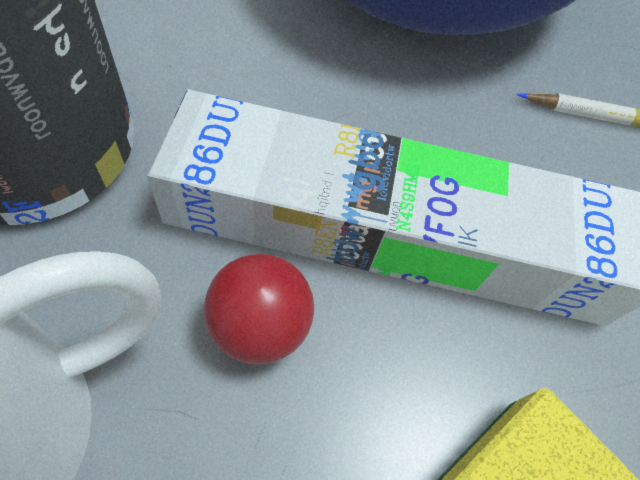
line length the box near [400, 208] to the ball near [259, 309] (millimetres):
66
real distance the surface at [74, 405] to the surface at [234, 167] (millimetres):
98
the surface at [499, 369] or the ball near [259, 309] farther away:
surface at [499, 369]
the box near [400, 208] z-depth (millimetres):
196
the surface at [74, 405] distance to camera (millimetres):
169
depth of the surface at [504, 427] (millimetres):
172
measured depth of the surface at [234, 167] (millimetres):
198
